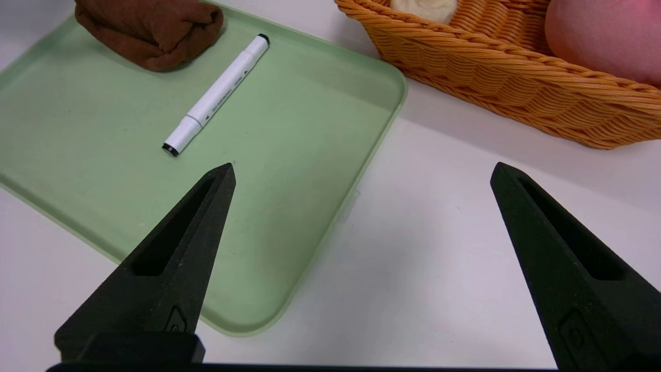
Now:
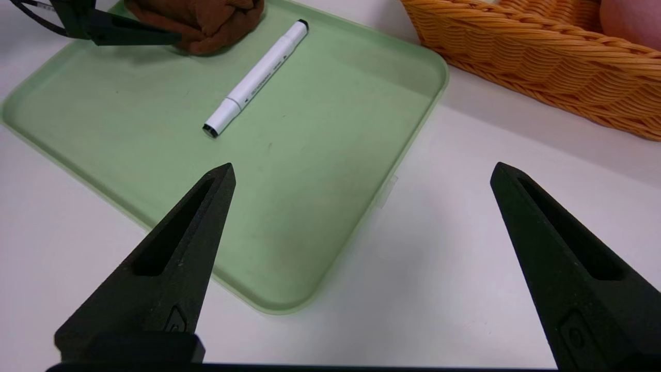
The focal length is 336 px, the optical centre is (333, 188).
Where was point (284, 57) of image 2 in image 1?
[245, 72]
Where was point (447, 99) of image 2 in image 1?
[405, 112]
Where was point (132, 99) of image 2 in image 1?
[87, 118]
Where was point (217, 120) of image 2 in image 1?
[177, 139]
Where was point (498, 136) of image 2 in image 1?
[455, 147]
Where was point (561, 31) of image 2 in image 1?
[505, 50]
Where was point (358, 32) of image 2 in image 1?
[319, 46]
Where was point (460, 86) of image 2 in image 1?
[419, 98]
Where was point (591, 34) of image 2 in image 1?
[532, 54]
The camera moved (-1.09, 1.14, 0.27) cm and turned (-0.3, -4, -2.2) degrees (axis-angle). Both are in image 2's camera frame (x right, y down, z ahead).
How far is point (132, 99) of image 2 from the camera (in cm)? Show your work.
Same point in image 1: (87, 118)
Lens distortion: small
With the camera's turn undone = (87, 118) rotated by (0.3, 4, 2.2) degrees = (124, 111)
Disparity in y = 111 - 99 = 12 px
Pixels from centre = 111 - 188 = -77 px
Depth = (focal length × move down - pixels from centre × move ahead) / disparity = (336 × 1.14 - (-77) × 0.27) / 12 = (383.04 - (-20.79)) / 12 = 403.83 / 12 = 33.7 cm
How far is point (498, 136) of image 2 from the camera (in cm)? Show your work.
Same point in image 1: (455, 147)
Lens distortion: small
With the camera's turn undone = (455, 147) rotated by (0.3, 4, 2.2) degrees = (484, 149)
Disparity in x = 484 - 498 = -14 px
Pixels from centre = 484 - 333 = 151 px
Depth = (focal length × move right - pixels from centre × move ahead) / disparity = (336 × (-1.09) - 151 × 0.27) / (-14) = (-366.24 - 40.77) / (-14) = -407.01 / (-14) = 29.1 cm
